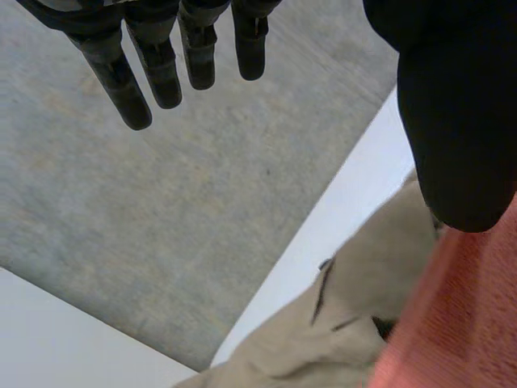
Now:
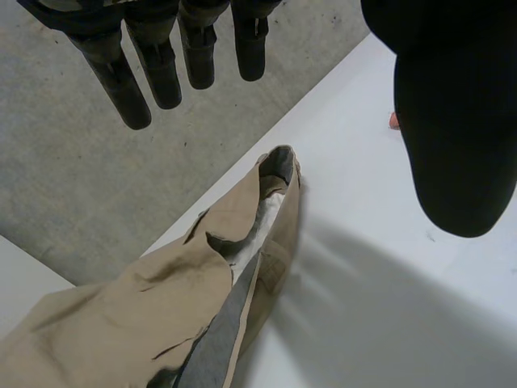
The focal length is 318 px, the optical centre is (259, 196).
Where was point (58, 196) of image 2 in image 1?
[141, 261]
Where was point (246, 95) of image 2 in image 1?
[328, 98]
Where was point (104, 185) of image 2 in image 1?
[187, 239]
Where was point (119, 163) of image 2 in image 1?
[199, 211]
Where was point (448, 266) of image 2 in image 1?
out of view
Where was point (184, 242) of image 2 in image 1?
[314, 315]
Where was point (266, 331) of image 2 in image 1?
out of view
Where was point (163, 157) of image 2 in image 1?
[245, 193]
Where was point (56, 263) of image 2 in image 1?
[153, 336]
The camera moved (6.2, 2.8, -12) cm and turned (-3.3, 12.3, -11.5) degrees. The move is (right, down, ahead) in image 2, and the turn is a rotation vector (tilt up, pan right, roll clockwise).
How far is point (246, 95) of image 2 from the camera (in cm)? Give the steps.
In image 1: (328, 98)
Lens distortion: small
With the camera's turn undone = (328, 98) rotated by (3.3, -12.3, 11.5) degrees = (279, 90)
Parallax in x = 279 - 246 = 33 px
Pixels from centre = 279 - 259 = 20 px
Depth = (focal length × move right - pixels from centre × move ahead) / parallax = (318 × 6.2 - 20 × (-12)) / 33 = (1971.6 - (-240)) / 33 = 2211.6 / 33 = 67.0 cm
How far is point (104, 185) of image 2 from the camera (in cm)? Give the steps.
In image 1: (187, 239)
Lens distortion: small
With the camera's turn undone = (187, 239) rotated by (3.3, -12.3, 11.5) degrees = (105, 200)
Parallax in y = 200 - 185 = 15 px
Pixels from centre = 200 - 196 = 4 px
Depth = (focal length × move down - pixels from centre × move ahead) / parallax = (318 × 2.8 - 4 × (-12)) / 15 = (890.4 - (-48)) / 15 = 938.4 / 15 = 62.6 cm
